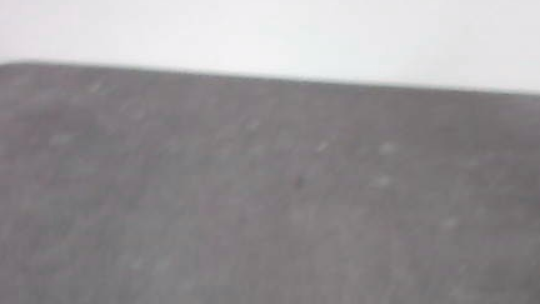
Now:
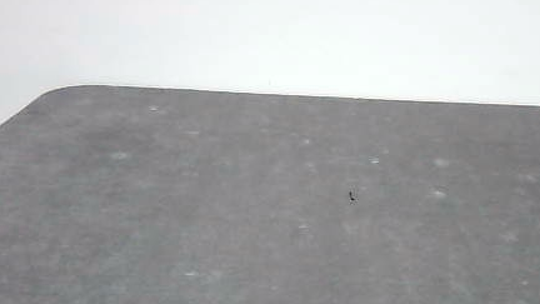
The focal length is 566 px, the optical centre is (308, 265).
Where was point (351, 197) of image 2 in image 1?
[300, 183]
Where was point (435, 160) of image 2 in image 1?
[381, 145]
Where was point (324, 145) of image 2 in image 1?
[272, 130]
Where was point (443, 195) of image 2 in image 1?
[388, 182]
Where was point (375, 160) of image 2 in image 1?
[323, 145]
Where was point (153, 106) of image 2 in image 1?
[96, 87]
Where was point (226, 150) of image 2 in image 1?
[173, 134]
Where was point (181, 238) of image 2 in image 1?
[127, 226]
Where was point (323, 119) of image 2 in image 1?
[271, 102]
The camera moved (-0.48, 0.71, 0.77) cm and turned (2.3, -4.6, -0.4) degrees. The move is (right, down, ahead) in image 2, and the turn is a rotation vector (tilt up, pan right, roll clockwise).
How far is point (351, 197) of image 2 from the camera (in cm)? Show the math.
Match in image 1: (300, 183)
Lens distortion: small
Corrected for the turn = (300, 183) rotated by (-2.3, 4.6, 0.4) degrees = (346, 206)
Parallax in y = 206 - 197 = 9 px, too small to triangulate
Estimated depth ≈ 47.8 cm
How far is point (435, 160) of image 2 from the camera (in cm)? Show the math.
Match in image 1: (381, 145)
Lens distortion: small
Corrected for the turn = (381, 145) rotated by (-2.3, 4.6, 0.4) degrees = (428, 168)
Parallax in y = 168 - 160 = 8 px, too small to triangulate
Estimated depth ≈ 55.5 cm
